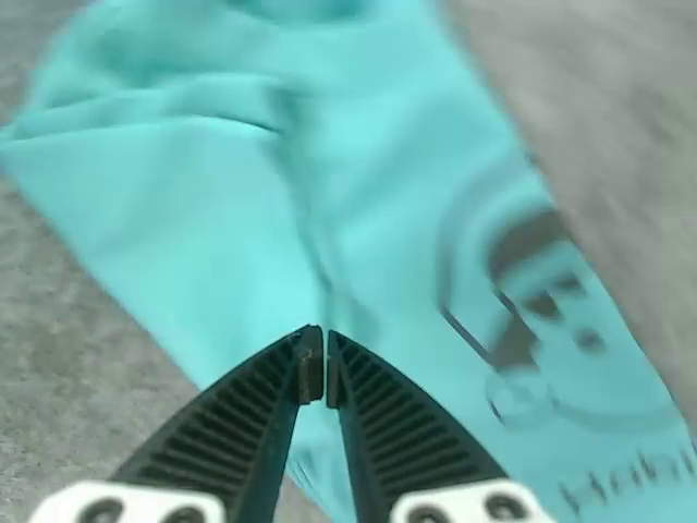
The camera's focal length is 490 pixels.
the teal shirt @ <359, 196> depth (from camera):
162 mm
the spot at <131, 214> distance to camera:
158 mm
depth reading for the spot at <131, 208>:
157 mm
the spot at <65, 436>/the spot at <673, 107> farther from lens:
The spot at <65, 436>
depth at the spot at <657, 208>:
175 mm
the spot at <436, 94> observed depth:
157 mm
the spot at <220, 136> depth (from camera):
150 mm
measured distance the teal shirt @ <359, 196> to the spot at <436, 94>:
40 mm
